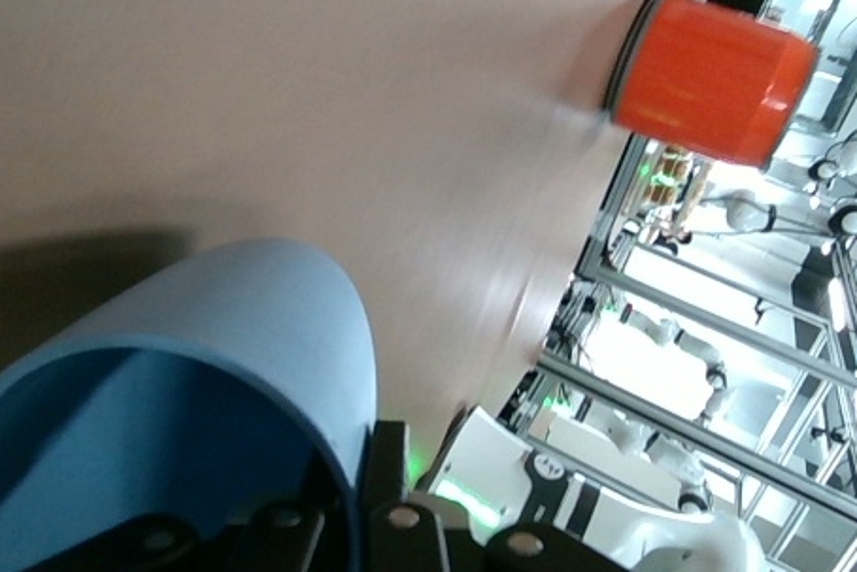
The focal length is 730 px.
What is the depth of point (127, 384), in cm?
18.8
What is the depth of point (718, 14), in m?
0.859
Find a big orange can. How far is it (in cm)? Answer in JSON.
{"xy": [710, 82], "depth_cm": 83.8}
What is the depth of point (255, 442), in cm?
20.5
